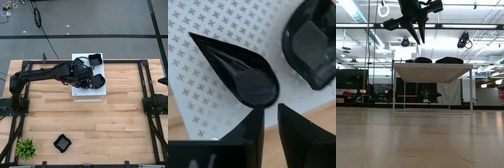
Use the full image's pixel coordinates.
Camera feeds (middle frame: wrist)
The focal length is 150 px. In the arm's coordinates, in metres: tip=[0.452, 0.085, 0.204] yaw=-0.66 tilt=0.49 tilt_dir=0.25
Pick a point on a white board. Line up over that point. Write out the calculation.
White board: pixel (177, 70)
Going straight down, the gripper lands at: (251, 105)
Offset right in the image ≈ -0.074 m
Offset up in the image ≈ 0.037 m
Image right, in the arm's axes = (cos(yaw), sin(yaw)) = (cos(-0.66), sin(-0.66)) = (0.790, -0.613)
Image up, in the arm's axes = (-sin(yaw), cos(yaw)) = (0.613, 0.790)
Move = offset right · image right + offset up · image up = -0.074 · (0.790, -0.613) + 0.037 · (0.613, 0.790) = (-0.036, 0.075) m
Target = tip + move = (0.452, 0.085) + (-0.036, 0.075) = (0.416, 0.160) m
Length of the move = √((-0.036)² + 0.075²) = 0.083 m
Lined up before moving (within 0.02 m)? 0.083 ≥ 0.02, so no
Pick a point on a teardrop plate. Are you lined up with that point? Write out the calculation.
Teardrop plate: pixel (242, 76)
Going straight down, the gripper lands at: (251, 105)
Offset right in the image ≈ -0.010 m
Offset up in the image ≈ 0.030 m
Image right, in the arm's axes = (cos(yaw), sin(yaw)) = (cos(-0.66), sin(-0.66)) = (0.790, -0.613)
Image up, in the arm's axes = (-sin(yaw), cos(yaw)) = (0.613, 0.790)
Move = offset right · image right + offset up · image up = -0.010 · (0.790, -0.613) + 0.030 · (0.613, 0.790) = (0.010, 0.030) m
Target = tip + move = (0.452, 0.085) + (0.010, 0.030) = (0.462, 0.115) m
Length of the move = √(0.010² + 0.030²) = 0.032 m
Lined up (within 0.02 m)? 0.032 ≥ 0.02, so no
